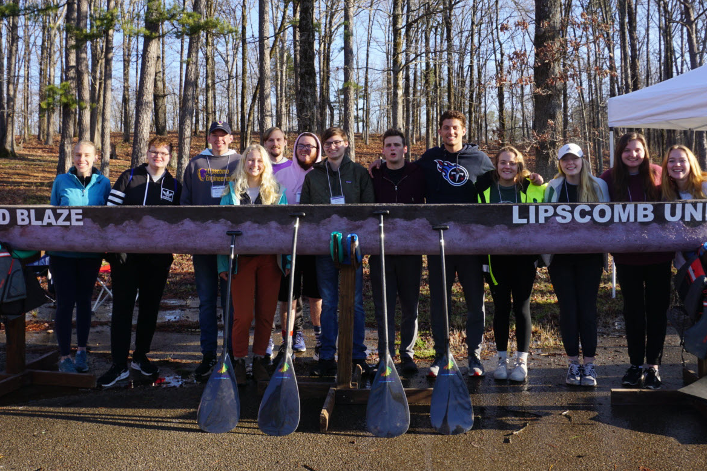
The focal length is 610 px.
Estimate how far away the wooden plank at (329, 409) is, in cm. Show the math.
Edges: (333, 387), (321, 431)
Real size: about 28.8 cm
Apparent size = sqrt((333 - 321)^2 + (431 - 387)^2) = 46 px
Depth = focal length * real size / apparent size = 610 * 28.8 / 46 = 381.9 cm
